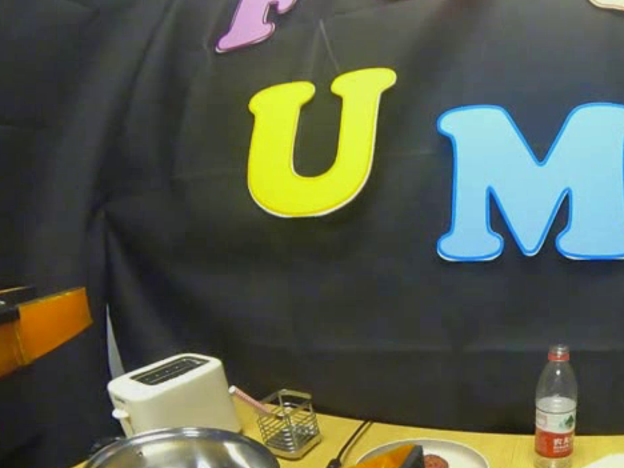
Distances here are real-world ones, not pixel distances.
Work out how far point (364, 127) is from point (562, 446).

70 cm

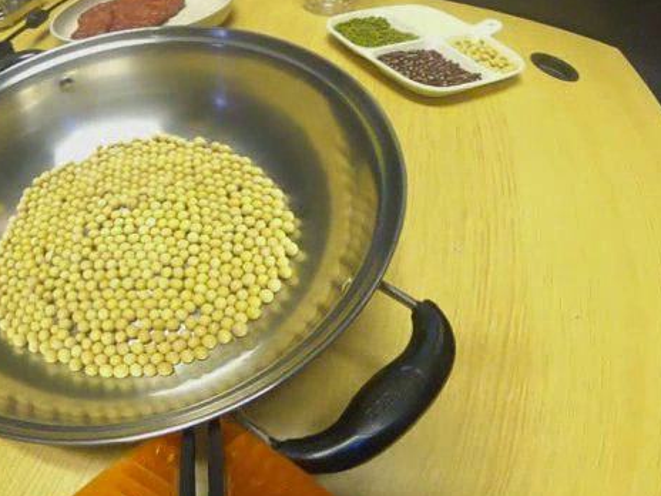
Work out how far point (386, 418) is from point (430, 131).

25 cm

